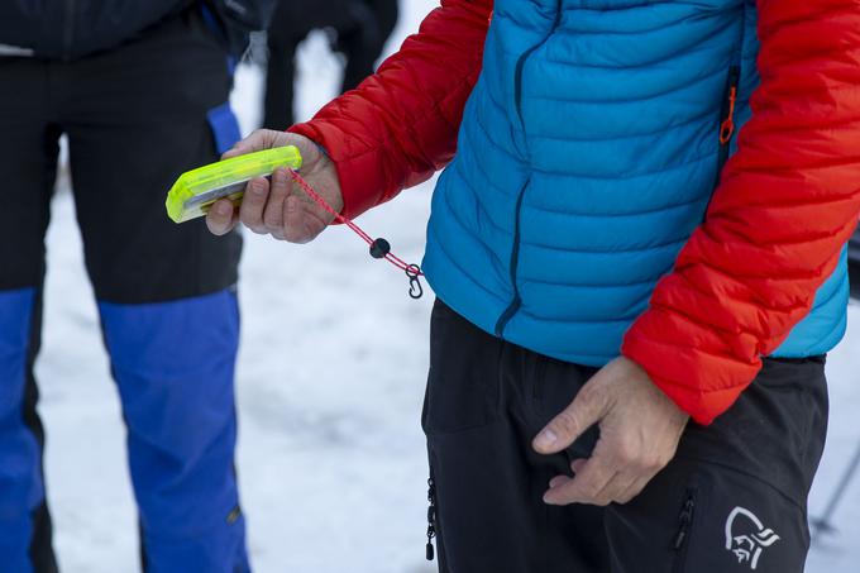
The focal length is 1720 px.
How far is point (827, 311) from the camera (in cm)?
140.3
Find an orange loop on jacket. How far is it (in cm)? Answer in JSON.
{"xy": [730, 119], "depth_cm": 132.9}
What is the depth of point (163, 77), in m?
2.00
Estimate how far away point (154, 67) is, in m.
1.99
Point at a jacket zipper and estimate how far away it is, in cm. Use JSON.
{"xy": [725, 128], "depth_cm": 133.3}
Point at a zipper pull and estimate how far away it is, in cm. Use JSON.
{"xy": [430, 520], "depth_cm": 160.2}
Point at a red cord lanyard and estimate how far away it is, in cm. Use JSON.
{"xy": [373, 243], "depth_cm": 155.2}
